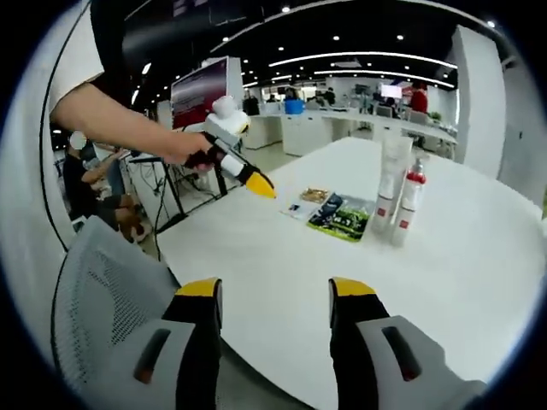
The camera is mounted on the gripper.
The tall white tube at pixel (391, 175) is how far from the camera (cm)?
around 25.8 cm
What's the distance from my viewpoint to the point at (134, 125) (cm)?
around 21.2 cm
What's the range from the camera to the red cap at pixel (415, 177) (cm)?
around 22.9 cm
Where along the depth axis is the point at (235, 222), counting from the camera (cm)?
around 39.9 cm
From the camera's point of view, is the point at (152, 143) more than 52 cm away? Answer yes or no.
no
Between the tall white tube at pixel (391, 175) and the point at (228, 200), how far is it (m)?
around 0.400 m
